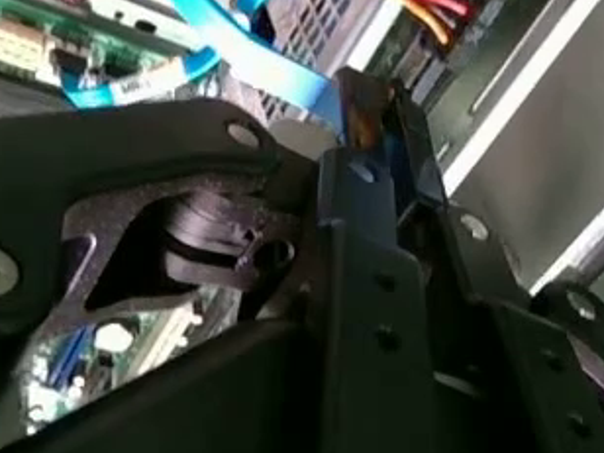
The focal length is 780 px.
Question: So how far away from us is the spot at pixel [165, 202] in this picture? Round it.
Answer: About 11 cm.

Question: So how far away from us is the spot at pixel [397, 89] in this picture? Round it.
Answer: About 16 cm.

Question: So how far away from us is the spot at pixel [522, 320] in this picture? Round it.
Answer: About 10 cm.

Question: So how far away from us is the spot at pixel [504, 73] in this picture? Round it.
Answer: About 19 cm.

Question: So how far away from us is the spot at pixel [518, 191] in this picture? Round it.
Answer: About 27 cm.

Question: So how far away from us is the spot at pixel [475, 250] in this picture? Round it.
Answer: About 12 cm.

